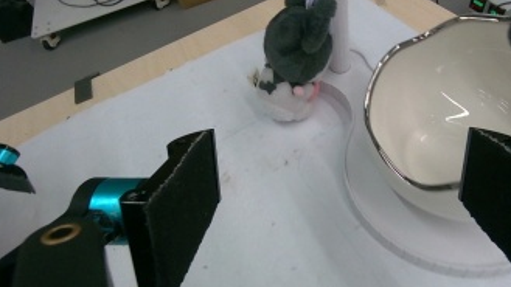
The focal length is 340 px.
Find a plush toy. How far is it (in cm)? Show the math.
Pixel: (298, 39)
Edges: (266, 33), (330, 54)
Apparent span = sqrt((330 - 266)^2 + (54 - 33)^2) = 67 px
True span ≈ 5.4 cm
Depth = focal length * true span / apparent span = 340 * 5.4 / 67 = 27.4 cm
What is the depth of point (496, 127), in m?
0.244
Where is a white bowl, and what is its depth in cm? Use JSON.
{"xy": [454, 81], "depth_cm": 25.4}
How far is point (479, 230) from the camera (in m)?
0.225
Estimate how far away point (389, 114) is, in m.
0.251
